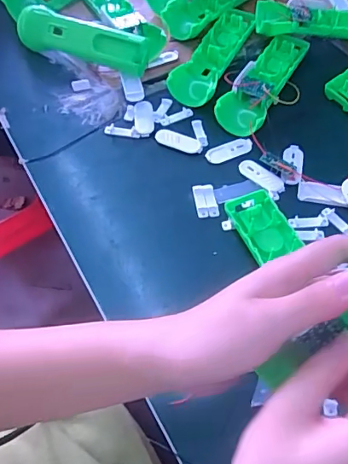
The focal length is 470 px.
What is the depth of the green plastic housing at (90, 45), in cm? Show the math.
Edges: (16, 23), (154, 58)
Real size ≈ 16.2 cm
Size in the image = √((154 - 16)² + (58 - 23)²) = 142 px
Depth = focal length × real size / size in the image = 470 × 16.2 / 142 = 53.6 cm
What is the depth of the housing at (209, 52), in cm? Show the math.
Edges: (252, 14), (175, 100)
Real size ≈ 13.3 cm
Size in the image = √((252 - 175)² + (100 - 14)²) = 115 px
Depth = focal length × real size / size in the image = 470 × 13.3 / 115 = 54.4 cm
